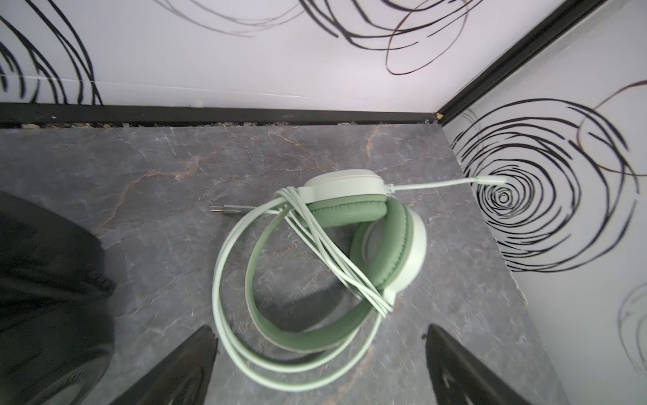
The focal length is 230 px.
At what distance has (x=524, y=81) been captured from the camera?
420 mm

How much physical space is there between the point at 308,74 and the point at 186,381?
13.33 inches

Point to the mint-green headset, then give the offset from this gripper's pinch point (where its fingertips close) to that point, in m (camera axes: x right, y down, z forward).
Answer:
[395, 242], offset (0.076, -0.017, 0.134)

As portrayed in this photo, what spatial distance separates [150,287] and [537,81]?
645 millimetres

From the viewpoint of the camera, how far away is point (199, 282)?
0.225 m

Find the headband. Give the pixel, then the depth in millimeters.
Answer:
(295,340), 219 millimeters

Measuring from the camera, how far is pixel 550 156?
40.5 centimetres

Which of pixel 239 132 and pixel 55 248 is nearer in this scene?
pixel 55 248

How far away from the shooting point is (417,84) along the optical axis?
422 mm

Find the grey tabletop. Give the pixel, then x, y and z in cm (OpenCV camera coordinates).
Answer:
(140, 167), at (-19.0, -3.8, 23.8)

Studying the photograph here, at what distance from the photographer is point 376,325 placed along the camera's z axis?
11.11 inches

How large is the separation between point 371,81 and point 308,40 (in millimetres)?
138

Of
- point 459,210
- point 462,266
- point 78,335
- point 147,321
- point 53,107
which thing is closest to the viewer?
point 78,335

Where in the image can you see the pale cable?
(332,252)

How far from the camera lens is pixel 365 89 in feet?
1.262

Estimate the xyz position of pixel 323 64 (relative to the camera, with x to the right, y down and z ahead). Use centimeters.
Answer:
(0.4, -18.5, 31.5)

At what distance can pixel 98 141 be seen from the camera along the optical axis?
0.230 metres

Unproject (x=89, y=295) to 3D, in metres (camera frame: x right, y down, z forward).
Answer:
(-0.131, 0.047, 0.127)

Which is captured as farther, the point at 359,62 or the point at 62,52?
the point at 359,62

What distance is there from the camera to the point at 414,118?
1.618 ft

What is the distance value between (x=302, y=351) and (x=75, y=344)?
156 millimetres
